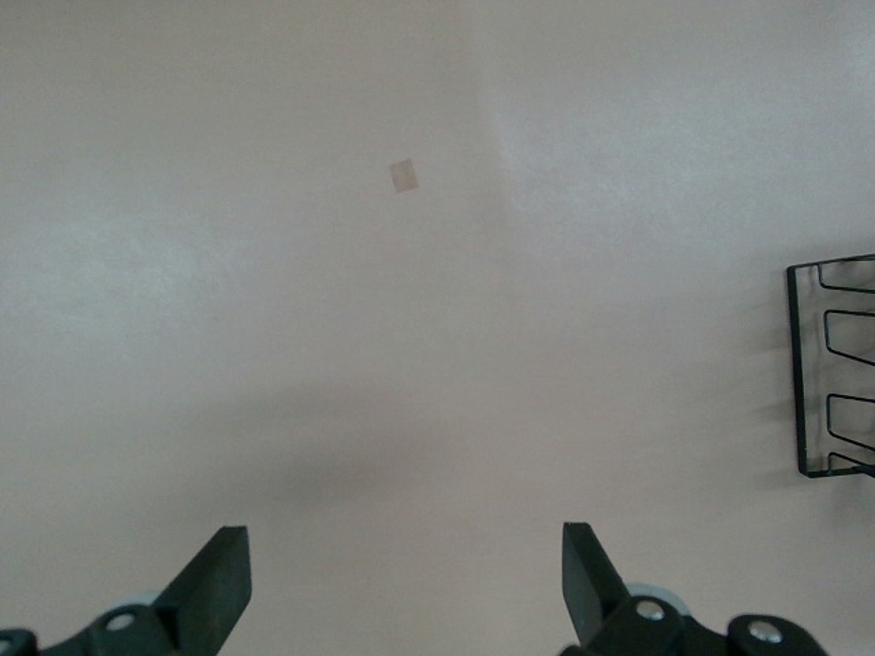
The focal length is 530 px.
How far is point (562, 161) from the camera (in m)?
0.537
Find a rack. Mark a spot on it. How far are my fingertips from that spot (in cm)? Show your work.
Where the fingertips would meet: at (408, 534), depth ≈ 16.4 cm
Rack: at (830, 368), depth ≈ 54.9 cm
Forward = object depth - fingertip depth = 54.9 - 16.4 = 38.5 cm
Right of the fingertips ≈ 41.7 cm
Down from the fingertips ≈ -2.6 cm
Total distance = sqrt(forward^2 + right^2 + down^2) = sqrt(38.5^2 + 41.7^2 + (-2.6)^2) = 56.8 cm
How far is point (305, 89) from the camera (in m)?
0.539
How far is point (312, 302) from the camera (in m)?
0.562
